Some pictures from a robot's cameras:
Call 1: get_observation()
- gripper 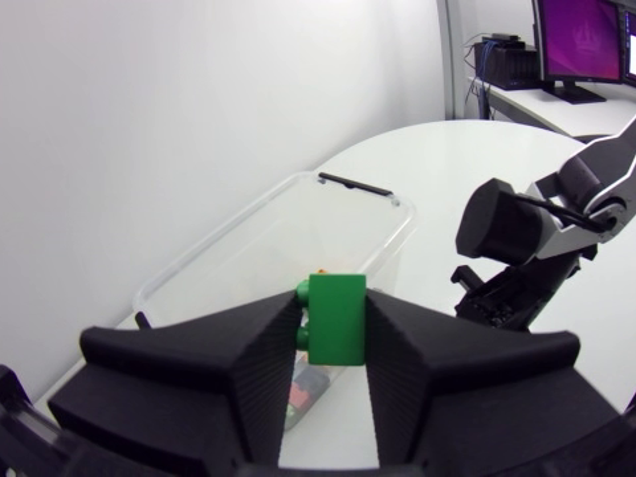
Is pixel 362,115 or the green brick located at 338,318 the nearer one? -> the green brick located at 338,318
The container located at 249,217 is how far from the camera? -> It's roughly 367 millimeters from the lens.
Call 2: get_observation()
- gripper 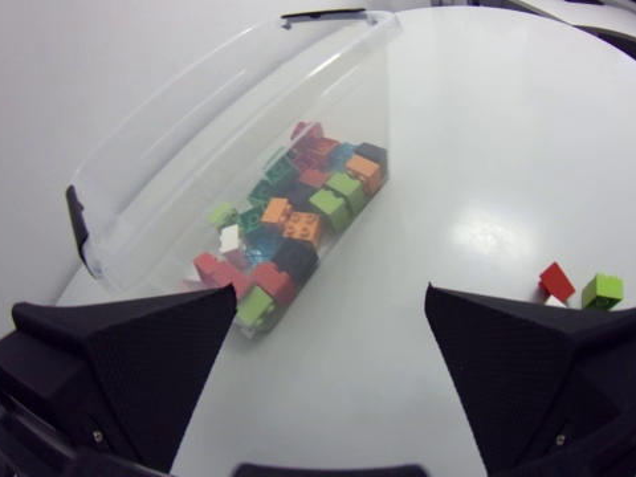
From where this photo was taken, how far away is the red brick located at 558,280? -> 179 millimeters from the camera.
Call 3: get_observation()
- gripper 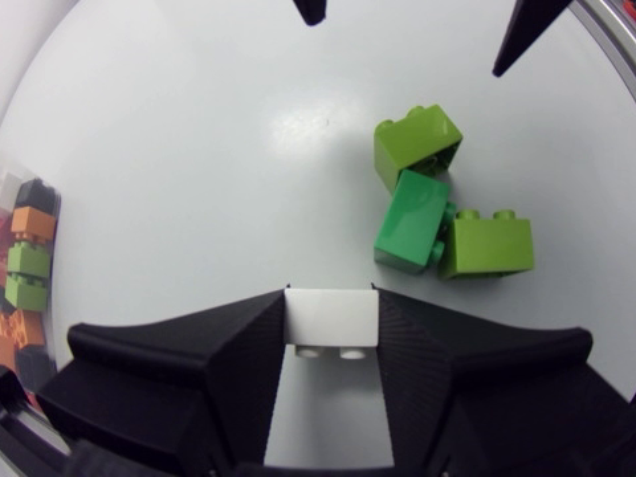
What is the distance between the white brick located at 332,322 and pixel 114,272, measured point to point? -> Roughly 144 millimeters.
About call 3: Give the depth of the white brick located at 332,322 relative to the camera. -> About 97 millimeters.
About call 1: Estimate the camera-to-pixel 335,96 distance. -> Looks like 763 millimeters.
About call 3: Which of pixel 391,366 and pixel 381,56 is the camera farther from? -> Pixel 381,56 is the more distant one.
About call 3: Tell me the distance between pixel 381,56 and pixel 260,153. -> It's about 95 millimeters.
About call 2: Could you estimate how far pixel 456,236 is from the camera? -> It's roughly 265 millimeters from the lens.
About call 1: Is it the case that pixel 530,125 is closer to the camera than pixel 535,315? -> nope
